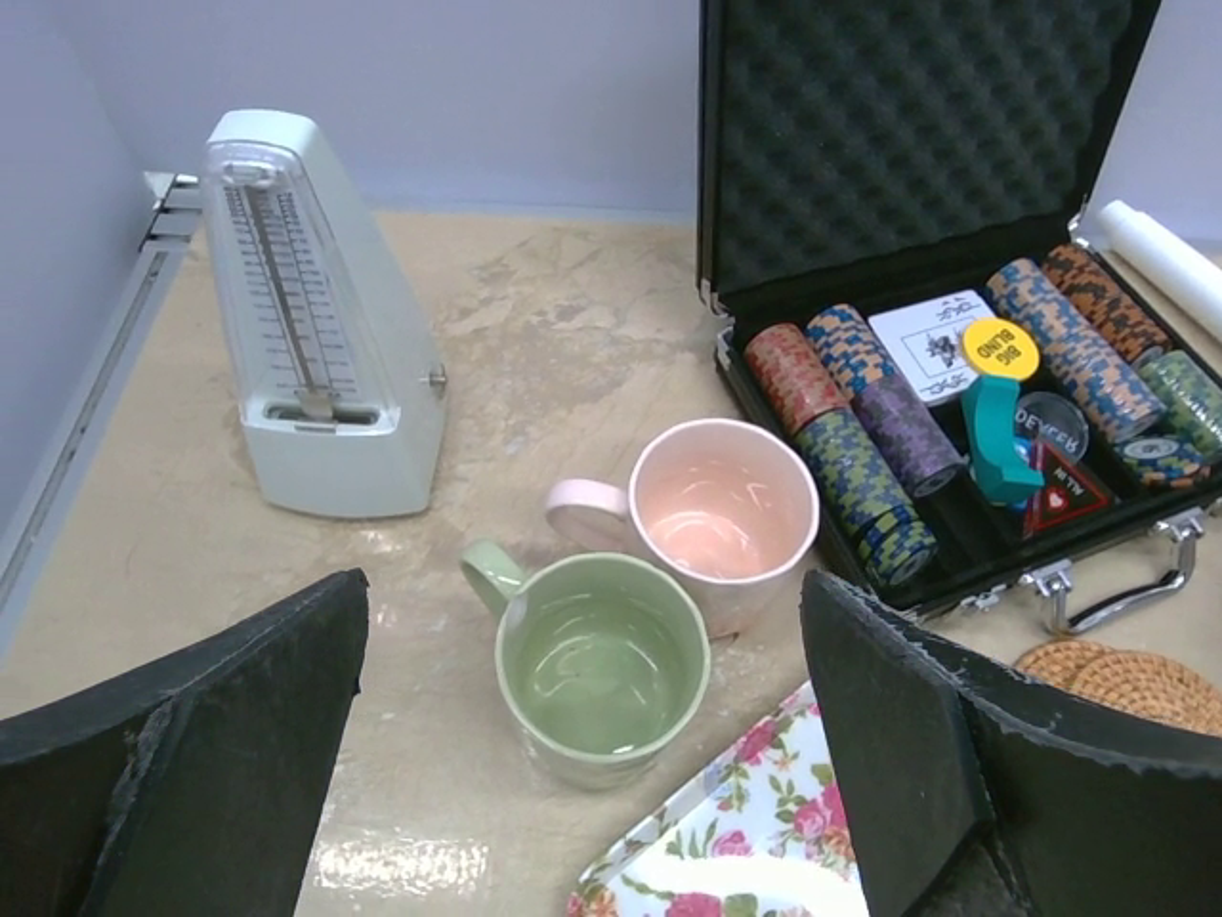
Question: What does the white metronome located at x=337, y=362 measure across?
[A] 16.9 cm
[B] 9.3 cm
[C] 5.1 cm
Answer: B

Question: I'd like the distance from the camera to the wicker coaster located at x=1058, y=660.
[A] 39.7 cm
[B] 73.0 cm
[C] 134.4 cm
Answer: A

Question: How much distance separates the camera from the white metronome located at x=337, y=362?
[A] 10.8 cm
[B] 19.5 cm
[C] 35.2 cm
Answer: C

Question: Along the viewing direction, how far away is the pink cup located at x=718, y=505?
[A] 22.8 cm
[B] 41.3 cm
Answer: B

